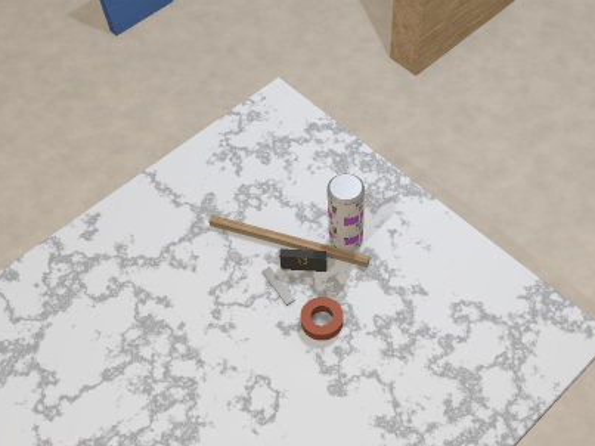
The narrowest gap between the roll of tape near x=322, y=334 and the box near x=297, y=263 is 2.1 in.
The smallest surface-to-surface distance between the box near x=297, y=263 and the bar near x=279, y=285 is 0.5 in.
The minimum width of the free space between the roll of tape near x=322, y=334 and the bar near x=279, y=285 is 0.9 in.
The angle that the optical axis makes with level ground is 55 degrees.
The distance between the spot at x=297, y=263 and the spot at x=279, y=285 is 1.7 in.
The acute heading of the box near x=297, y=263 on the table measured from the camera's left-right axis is 6 degrees.
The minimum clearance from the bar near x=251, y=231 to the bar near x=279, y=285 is 1.7 in.
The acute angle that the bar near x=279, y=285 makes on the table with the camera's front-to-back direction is 28 degrees.
